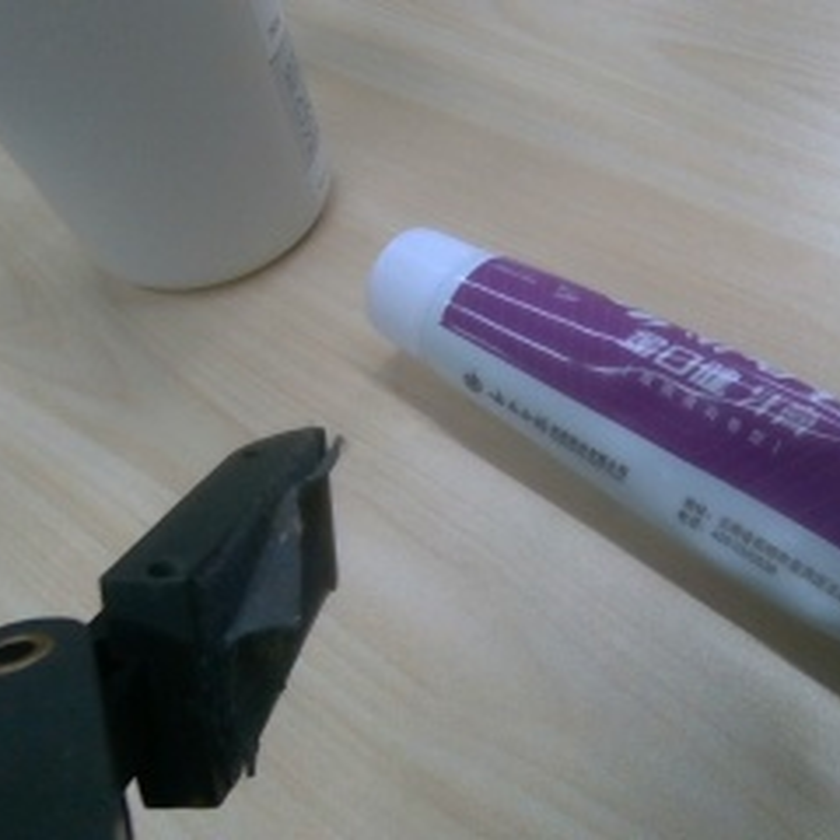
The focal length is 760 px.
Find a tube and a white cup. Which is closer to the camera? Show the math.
Tube: at (729, 449), depth ≈ 13.2 cm
White cup: at (138, 96), depth ≈ 15.8 cm
Compare the depths: 13.2 < 15.8
Closer to the camera: tube
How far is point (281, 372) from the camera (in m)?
0.185
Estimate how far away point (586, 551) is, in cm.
15.2
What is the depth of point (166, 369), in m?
0.189
